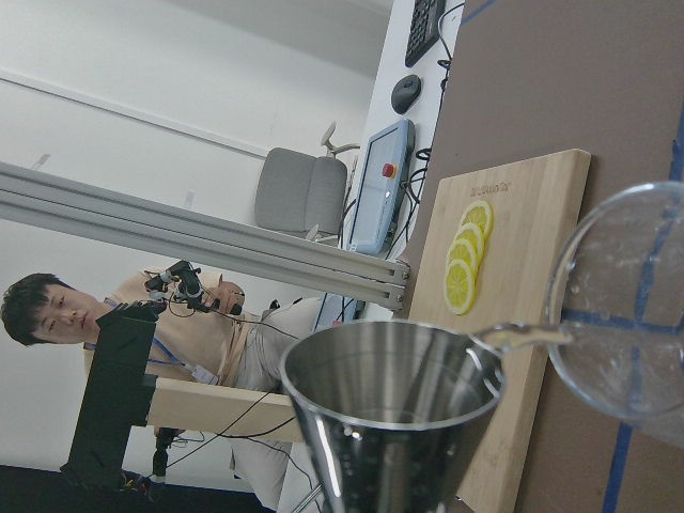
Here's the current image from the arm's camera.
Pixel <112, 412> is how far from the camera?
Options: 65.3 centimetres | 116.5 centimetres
116.5 centimetres
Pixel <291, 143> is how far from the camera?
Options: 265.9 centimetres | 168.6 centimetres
265.9 centimetres
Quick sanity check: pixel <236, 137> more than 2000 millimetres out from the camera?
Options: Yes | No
Yes
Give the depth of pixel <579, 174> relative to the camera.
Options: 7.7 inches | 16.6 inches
16.6 inches
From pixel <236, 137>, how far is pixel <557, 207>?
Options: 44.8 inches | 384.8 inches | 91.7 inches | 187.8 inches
91.7 inches
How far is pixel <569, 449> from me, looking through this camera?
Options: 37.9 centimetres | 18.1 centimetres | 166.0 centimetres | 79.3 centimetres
37.9 centimetres
